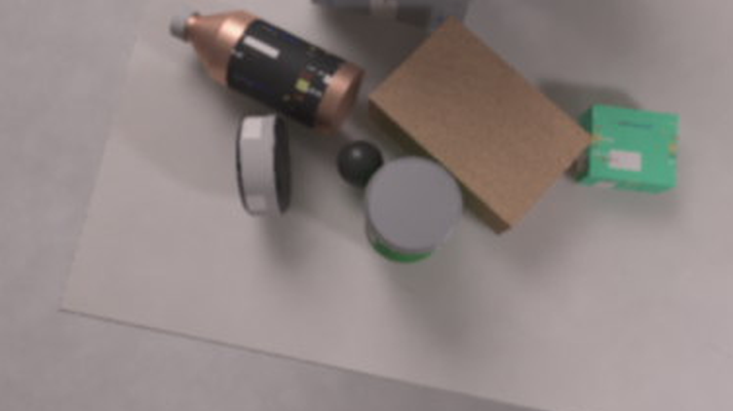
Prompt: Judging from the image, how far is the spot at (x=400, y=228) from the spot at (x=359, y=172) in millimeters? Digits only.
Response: 96

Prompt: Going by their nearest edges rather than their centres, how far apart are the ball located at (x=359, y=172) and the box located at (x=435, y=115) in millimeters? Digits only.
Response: 20

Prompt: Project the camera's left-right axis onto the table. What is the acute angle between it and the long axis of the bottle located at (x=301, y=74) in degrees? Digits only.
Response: 27

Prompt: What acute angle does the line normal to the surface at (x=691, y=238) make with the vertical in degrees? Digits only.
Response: 0

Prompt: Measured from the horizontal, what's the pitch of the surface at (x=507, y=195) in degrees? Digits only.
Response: 0

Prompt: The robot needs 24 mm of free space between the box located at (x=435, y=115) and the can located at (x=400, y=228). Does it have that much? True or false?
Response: false

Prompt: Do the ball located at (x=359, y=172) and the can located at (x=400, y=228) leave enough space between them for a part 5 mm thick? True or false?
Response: true

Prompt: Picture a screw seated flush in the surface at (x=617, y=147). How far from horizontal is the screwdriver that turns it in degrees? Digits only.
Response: 90

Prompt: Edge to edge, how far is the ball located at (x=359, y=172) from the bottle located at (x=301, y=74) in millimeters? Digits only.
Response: 14

